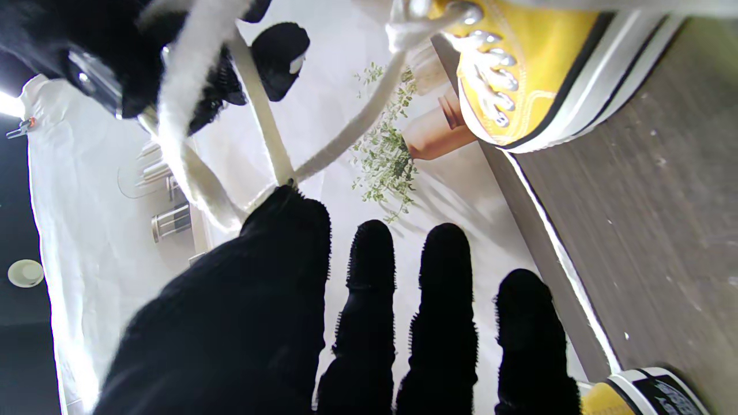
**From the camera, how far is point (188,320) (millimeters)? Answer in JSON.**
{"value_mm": 58}

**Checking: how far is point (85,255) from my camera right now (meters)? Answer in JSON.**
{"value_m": 0.687}

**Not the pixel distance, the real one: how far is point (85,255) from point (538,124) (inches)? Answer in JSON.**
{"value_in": 34.7}

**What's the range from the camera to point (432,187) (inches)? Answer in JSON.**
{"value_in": 19.4}

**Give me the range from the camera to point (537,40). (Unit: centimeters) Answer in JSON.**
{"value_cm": 9.3}

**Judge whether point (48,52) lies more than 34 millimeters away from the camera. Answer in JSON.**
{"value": true}

